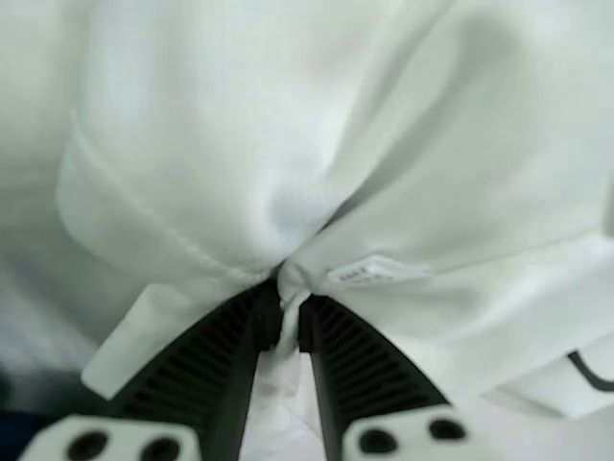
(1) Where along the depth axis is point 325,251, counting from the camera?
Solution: 6.1 in
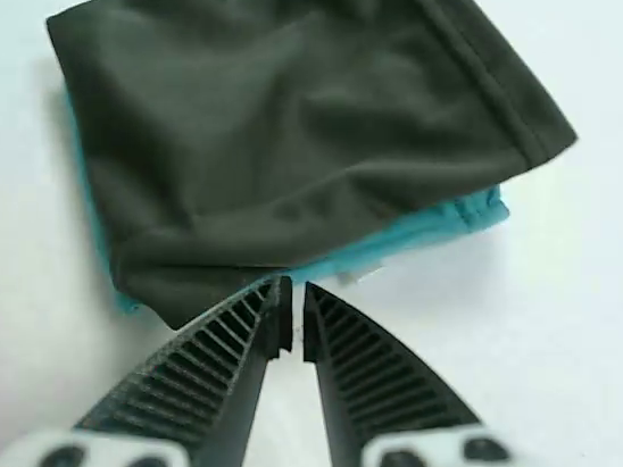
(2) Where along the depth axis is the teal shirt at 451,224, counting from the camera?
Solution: 7.3 in
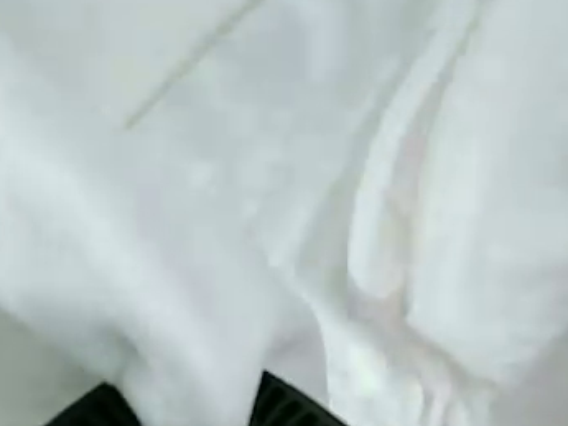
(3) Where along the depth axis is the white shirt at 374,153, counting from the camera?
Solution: 8.5 in
